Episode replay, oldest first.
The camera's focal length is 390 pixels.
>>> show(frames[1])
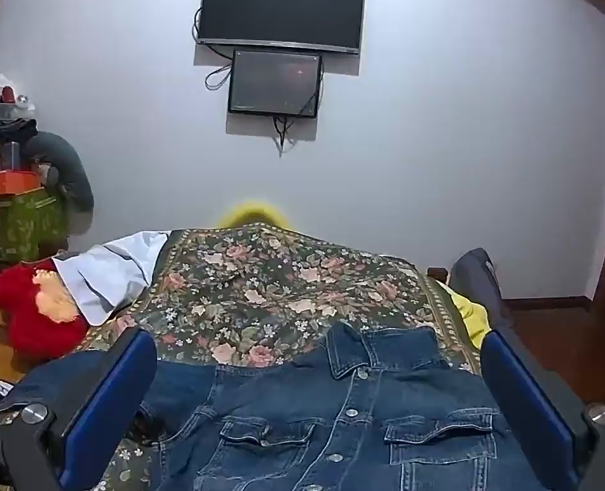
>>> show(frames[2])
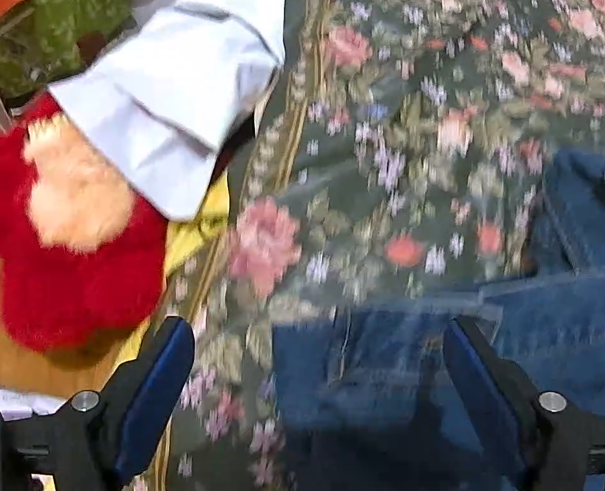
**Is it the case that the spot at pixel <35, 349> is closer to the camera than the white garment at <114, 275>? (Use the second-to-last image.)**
Yes.

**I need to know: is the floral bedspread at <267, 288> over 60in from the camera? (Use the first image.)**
No.

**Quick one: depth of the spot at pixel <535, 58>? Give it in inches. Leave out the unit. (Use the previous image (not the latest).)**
65.3

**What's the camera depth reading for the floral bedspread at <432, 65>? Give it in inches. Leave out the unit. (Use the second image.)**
13.4

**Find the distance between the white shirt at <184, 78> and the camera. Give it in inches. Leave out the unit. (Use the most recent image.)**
14.3

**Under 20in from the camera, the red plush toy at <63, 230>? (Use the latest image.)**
Yes.

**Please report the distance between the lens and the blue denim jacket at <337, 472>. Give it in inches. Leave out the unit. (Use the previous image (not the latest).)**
13.6

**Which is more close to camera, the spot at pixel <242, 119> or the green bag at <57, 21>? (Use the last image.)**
spot at pixel <242, 119>

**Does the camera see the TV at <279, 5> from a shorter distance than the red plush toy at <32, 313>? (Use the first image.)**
No.

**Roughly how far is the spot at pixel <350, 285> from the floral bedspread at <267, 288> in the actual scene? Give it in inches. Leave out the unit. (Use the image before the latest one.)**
8.1

